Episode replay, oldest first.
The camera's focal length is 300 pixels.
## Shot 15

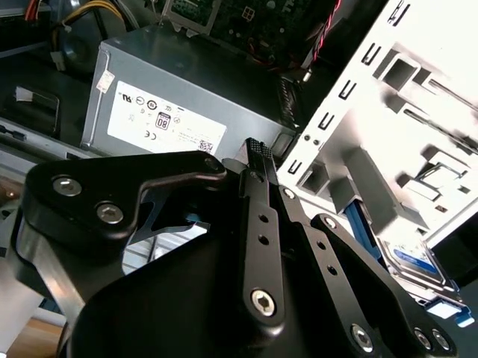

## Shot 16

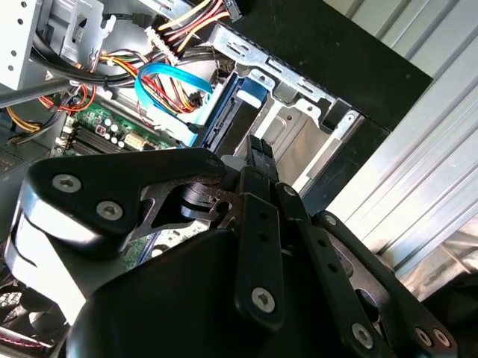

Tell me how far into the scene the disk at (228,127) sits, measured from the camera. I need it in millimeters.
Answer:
203
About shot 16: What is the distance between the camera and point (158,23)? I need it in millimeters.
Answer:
162
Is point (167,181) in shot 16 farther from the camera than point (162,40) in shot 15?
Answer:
no
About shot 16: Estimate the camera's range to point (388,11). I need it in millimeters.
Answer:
299
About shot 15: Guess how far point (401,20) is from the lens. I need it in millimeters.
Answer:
152
